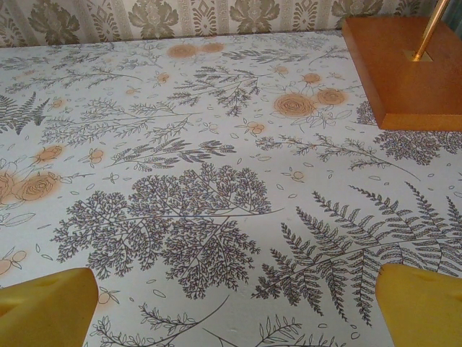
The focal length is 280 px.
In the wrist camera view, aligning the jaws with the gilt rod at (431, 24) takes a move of 20 cm right and 9 cm up.
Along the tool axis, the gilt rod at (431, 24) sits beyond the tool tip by 25 cm.
